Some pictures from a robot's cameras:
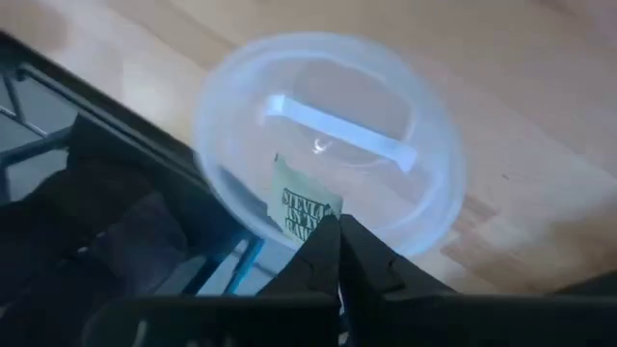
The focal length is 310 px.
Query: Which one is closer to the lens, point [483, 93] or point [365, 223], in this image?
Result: Point [483, 93] is closer to the camera.
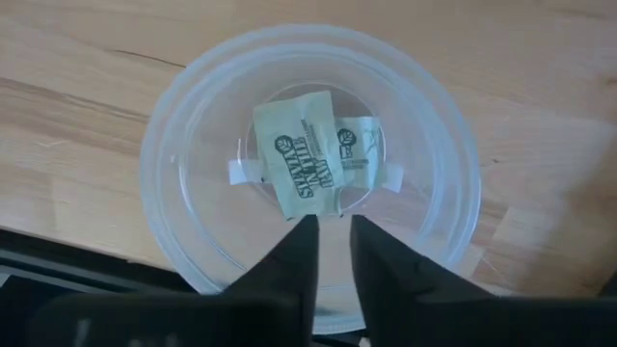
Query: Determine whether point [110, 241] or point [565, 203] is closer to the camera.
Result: Point [565, 203], I think.
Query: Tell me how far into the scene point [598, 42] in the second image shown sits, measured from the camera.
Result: Point [598, 42] in the second image shown sits about 11.9 centimetres away.
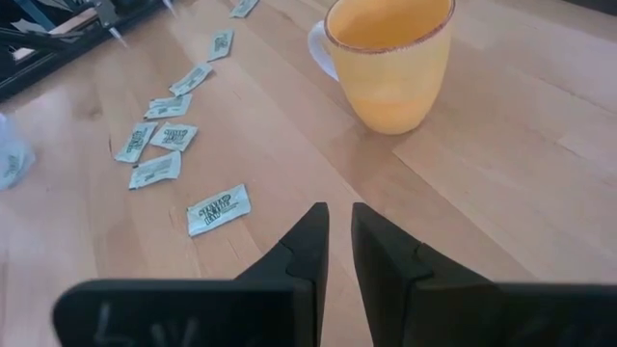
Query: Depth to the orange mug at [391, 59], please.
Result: It's roughly 19.8 centimetres from the lens.
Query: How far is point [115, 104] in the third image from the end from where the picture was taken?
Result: Estimated at 22.0 centimetres.
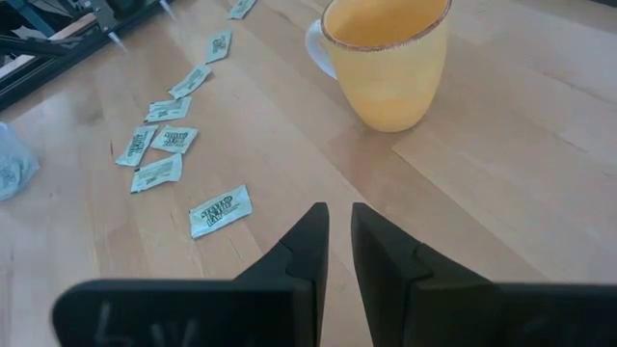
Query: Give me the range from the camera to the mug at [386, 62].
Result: Roughly 20.2 centimetres from the viewpoint.
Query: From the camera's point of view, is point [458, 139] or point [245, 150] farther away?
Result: It would be point [245, 150].
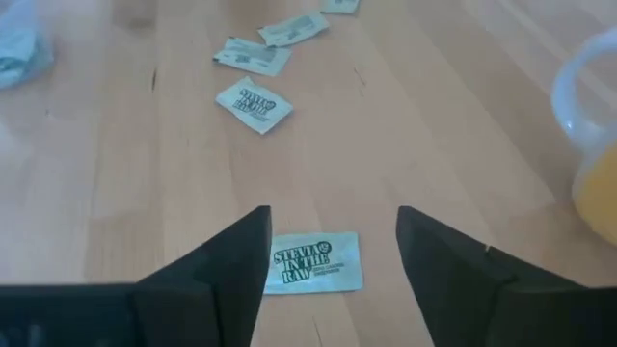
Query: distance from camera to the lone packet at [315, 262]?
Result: About 17.5 centimetres from the camera.
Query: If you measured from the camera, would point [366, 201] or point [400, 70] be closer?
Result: Point [366, 201] is the nearer one.
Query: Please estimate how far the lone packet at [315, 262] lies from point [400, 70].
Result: 16.8 centimetres
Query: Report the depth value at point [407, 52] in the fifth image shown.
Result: Point [407, 52] in the fifth image shown sits about 26.3 centimetres away.
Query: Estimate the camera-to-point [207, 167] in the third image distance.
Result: 32.2 centimetres or so.
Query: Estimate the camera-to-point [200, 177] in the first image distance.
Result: Its depth is about 23.2 centimetres.
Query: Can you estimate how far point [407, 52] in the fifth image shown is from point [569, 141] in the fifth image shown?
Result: Looks like 13.3 centimetres.
